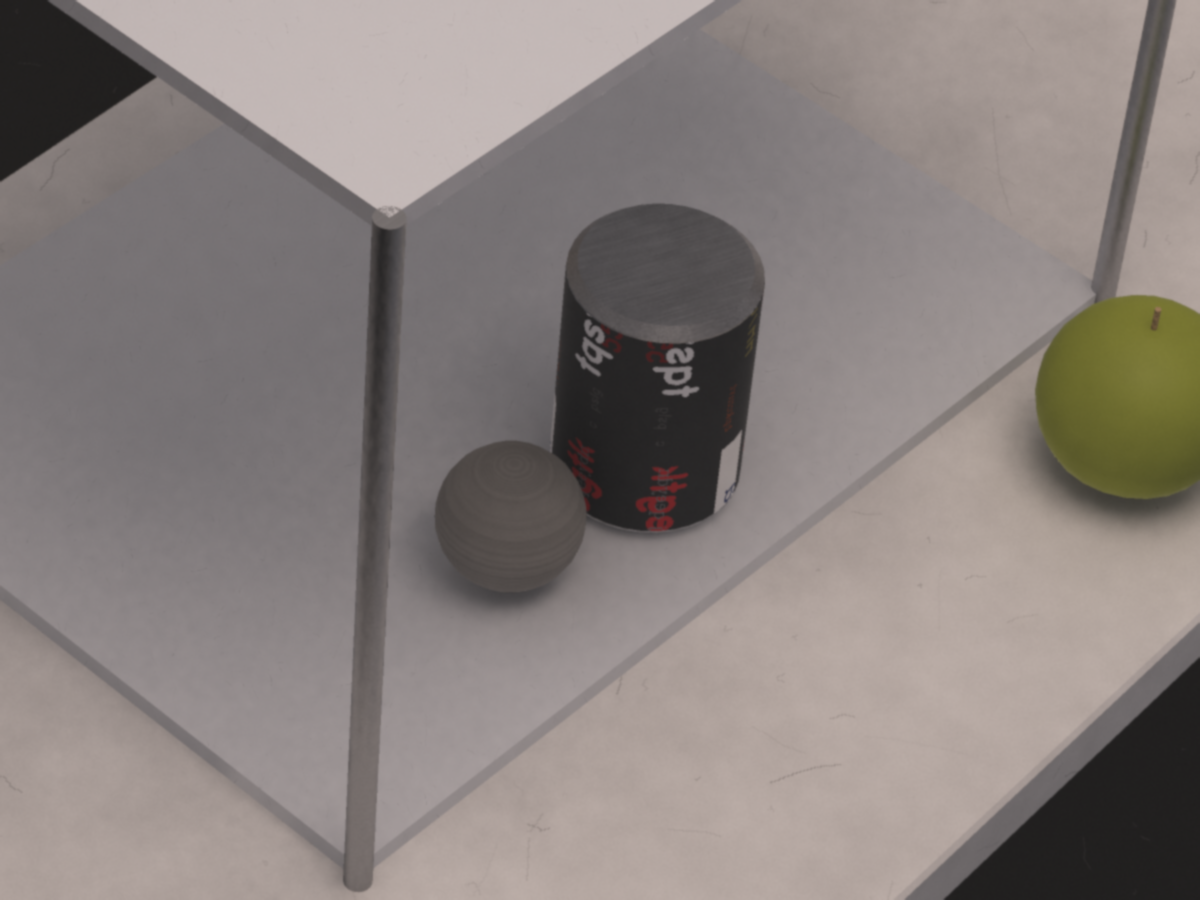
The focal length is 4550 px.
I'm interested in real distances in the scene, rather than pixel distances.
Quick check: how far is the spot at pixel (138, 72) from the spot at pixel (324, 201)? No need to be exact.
1.4 m
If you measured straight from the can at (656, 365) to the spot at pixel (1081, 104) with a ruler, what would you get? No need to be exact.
0.4 m
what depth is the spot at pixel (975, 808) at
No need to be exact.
1.7 m
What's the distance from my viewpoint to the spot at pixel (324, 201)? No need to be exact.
1.9 m
